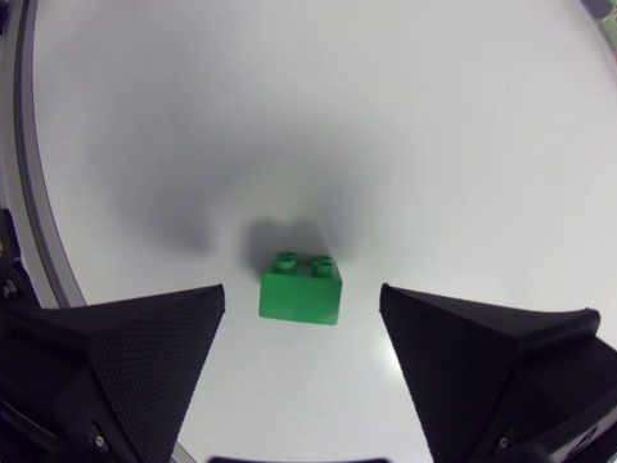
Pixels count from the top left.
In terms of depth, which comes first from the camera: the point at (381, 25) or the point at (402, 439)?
point at (381, 25)
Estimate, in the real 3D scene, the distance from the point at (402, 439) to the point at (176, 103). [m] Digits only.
0.25
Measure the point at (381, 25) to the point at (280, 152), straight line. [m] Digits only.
0.09
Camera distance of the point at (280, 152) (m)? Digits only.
0.14
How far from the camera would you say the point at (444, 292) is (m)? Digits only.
0.14
